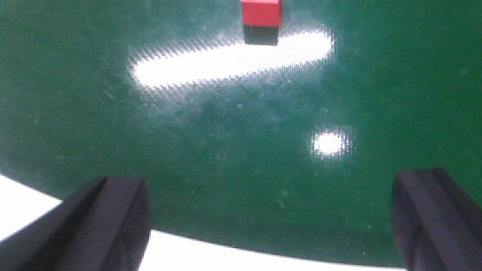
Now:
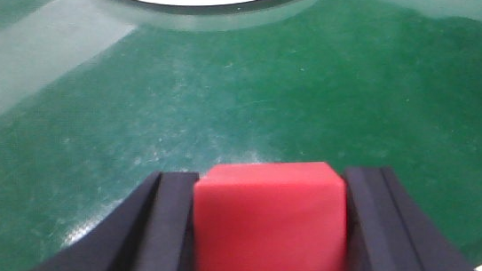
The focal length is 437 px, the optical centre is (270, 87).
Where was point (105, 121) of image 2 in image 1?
out of view
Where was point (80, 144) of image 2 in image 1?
[161, 4]
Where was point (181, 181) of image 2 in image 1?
on the gripper
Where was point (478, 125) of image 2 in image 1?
out of view
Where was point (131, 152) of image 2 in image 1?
[216, 24]
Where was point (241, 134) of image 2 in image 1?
[342, 26]
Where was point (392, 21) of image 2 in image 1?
out of view
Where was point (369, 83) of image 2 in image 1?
out of view
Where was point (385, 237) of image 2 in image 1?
on the gripper
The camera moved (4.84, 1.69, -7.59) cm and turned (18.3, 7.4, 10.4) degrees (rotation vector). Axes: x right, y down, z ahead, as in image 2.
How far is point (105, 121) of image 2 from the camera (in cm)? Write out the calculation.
In image 1: out of view, so can't triangulate
Estimated depth ~ 51.6 cm
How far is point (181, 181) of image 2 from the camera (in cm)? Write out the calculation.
In image 1: it moves with the camera, so can't triangulate
Estimated depth ~ 10.6 cm
